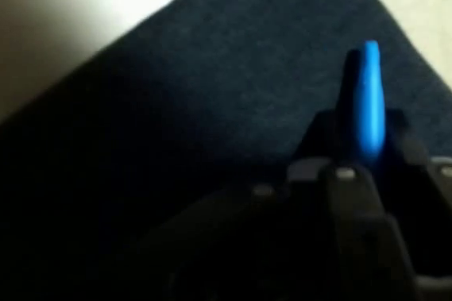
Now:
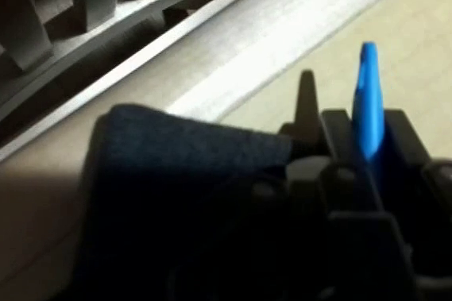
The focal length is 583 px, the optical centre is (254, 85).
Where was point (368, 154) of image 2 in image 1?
on the gripper
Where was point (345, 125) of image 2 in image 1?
on the gripper
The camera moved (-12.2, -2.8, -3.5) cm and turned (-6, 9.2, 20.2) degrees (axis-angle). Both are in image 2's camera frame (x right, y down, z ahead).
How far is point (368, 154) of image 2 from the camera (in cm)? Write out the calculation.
Same point in image 1: it moves with the camera, so can't triangulate
Estimated depth: about 15.4 cm
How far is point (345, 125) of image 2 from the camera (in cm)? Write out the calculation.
Same point in image 1: it moves with the camera, so can't triangulate
Estimated depth: about 15.6 cm
